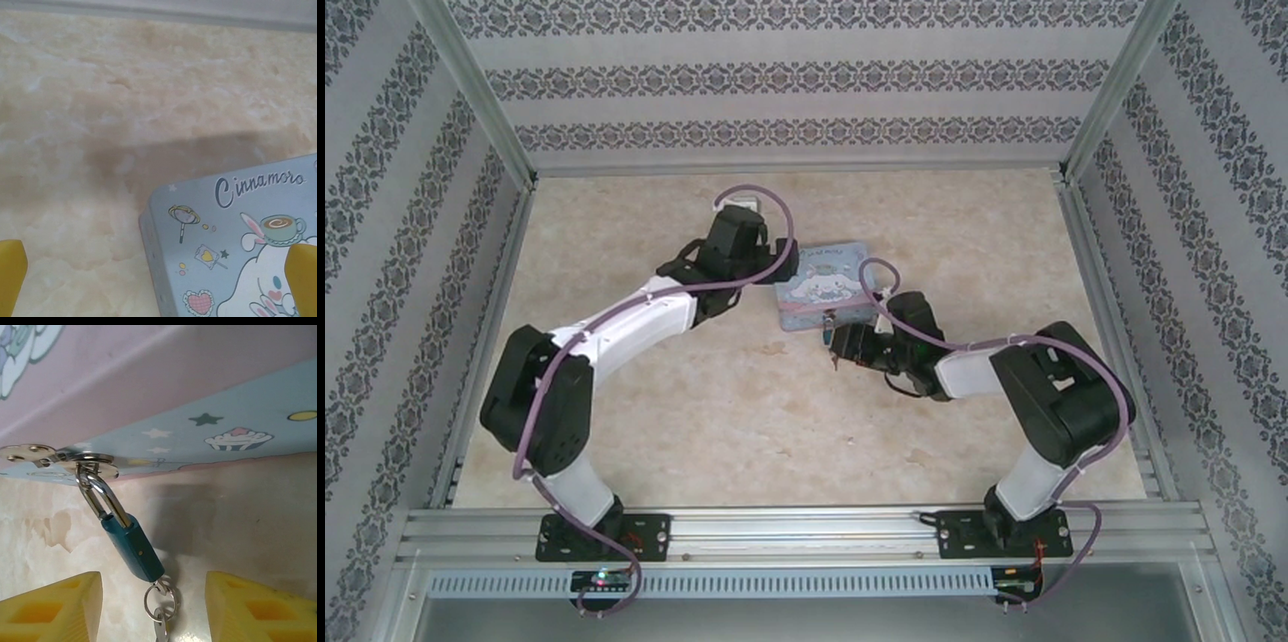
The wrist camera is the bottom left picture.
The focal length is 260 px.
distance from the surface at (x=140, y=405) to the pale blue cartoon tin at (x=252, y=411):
23 millimeters
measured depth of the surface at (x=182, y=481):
116 millimeters
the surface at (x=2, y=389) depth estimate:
66 millimeters
